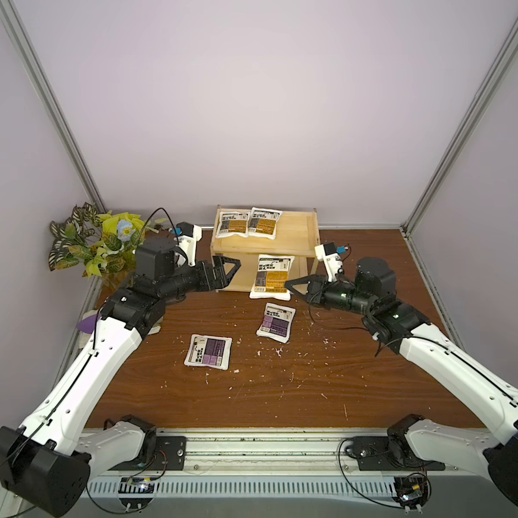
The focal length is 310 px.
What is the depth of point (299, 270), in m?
1.079
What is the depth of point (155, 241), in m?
0.568
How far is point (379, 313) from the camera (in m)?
0.594
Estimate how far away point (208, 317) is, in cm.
100.0
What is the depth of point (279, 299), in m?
0.732
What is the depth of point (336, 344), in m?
0.935
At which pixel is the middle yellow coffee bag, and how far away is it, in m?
(263, 222), 0.930 m
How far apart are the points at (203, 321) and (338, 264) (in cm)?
48.7
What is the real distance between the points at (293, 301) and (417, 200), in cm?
61.7
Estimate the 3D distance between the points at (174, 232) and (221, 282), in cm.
13.9
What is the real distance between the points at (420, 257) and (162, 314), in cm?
106.5
